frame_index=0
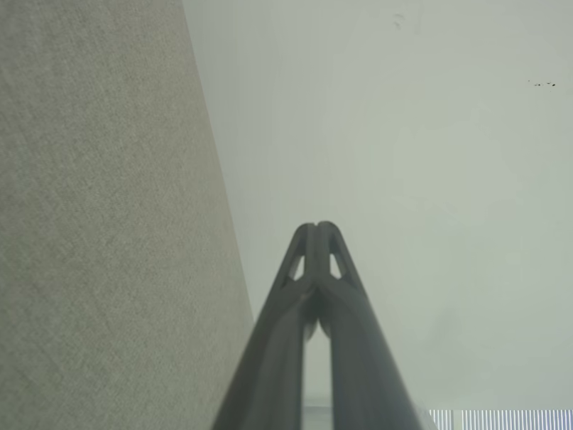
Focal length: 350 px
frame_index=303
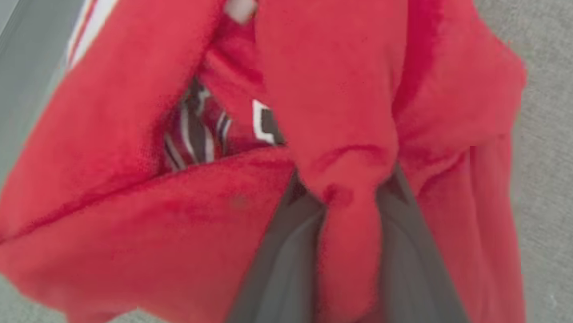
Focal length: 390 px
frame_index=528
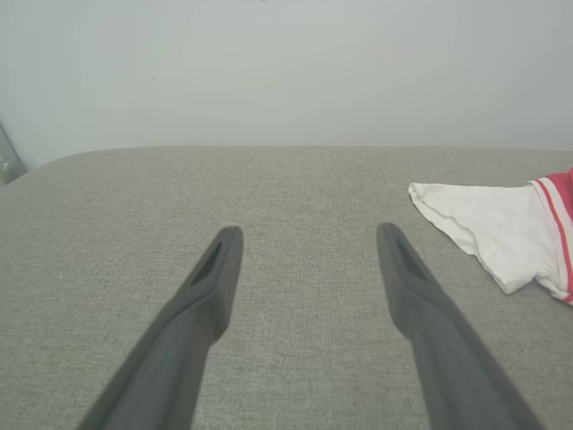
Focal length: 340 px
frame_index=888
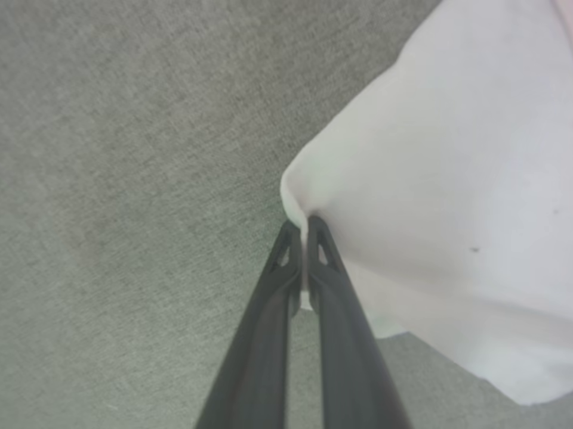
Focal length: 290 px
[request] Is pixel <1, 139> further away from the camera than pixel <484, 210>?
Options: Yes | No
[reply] Yes
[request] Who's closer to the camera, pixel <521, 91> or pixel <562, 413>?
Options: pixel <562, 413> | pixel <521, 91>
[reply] pixel <521, 91>
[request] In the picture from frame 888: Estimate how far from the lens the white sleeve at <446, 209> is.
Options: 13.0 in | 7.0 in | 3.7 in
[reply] 3.7 in
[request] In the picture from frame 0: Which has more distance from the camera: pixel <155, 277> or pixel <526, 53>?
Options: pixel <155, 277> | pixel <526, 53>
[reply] pixel <526, 53>
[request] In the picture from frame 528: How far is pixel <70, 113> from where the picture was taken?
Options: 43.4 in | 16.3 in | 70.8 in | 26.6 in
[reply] 26.6 in
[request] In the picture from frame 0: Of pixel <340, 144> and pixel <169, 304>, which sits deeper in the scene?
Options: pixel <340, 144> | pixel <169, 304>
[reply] pixel <340, 144>
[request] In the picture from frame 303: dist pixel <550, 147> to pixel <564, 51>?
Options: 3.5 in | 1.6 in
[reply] 1.6 in
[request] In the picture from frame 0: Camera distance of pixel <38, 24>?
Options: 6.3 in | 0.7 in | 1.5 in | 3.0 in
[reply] 6.3 in
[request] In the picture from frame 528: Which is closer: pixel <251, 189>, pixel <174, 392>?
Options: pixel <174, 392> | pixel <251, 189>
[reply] pixel <174, 392>
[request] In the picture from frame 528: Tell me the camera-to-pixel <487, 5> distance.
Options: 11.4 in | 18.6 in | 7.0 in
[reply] 18.6 in
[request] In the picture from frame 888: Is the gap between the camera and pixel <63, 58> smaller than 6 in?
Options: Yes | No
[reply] Yes
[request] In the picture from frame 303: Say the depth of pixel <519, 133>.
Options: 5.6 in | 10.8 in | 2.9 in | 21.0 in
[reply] 5.6 in
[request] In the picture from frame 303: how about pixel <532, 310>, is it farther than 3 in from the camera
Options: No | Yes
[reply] Yes
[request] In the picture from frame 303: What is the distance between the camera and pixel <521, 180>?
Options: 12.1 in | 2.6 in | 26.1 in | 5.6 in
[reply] 5.6 in
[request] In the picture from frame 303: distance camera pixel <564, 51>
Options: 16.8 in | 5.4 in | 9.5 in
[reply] 5.4 in
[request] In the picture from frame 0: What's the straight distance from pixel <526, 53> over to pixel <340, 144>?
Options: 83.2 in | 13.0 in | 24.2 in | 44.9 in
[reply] 13.0 in
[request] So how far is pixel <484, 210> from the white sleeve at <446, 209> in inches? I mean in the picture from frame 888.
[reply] 0.5 in.
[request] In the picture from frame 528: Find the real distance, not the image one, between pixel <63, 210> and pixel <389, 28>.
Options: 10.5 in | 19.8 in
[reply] 19.8 in
